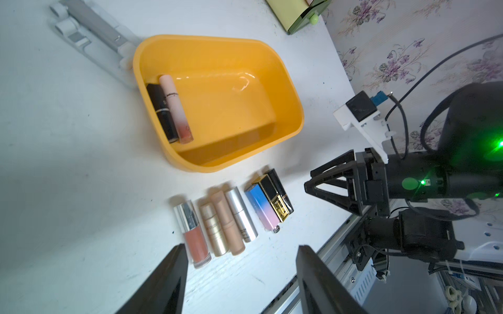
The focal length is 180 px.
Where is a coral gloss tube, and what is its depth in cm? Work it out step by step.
Pixel: (194, 239)
Edge pixels: (182, 203), (203, 265)
Span in the image = √((203 - 182)² + (265 - 203)²) = 65 px
Real span ≈ 7.4 cm
Depth = focal length × real span / span in the image = 180 × 7.4 / 65 = 20.5 cm
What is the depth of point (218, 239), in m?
0.228
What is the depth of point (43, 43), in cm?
19.8
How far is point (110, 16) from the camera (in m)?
0.244
